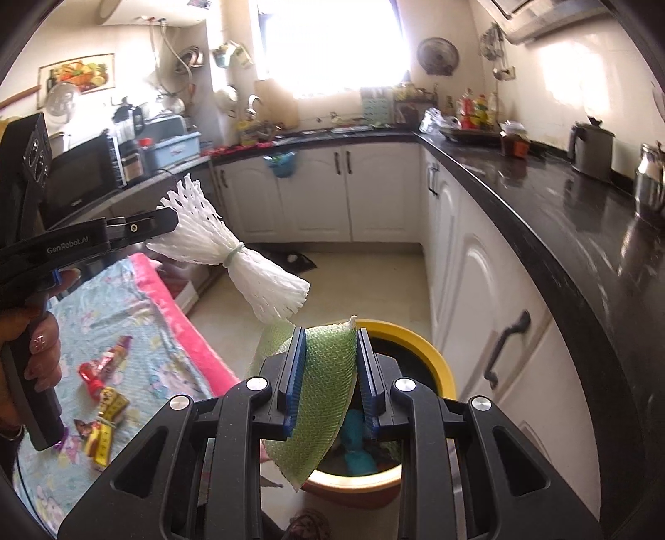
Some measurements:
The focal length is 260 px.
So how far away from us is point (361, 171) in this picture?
1.287 m.
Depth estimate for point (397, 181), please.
1.267 m.
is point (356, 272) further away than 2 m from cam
No.
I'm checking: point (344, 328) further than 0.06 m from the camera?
Yes.
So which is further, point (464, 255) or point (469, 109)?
Point (469, 109).
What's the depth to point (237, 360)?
1.005 m.
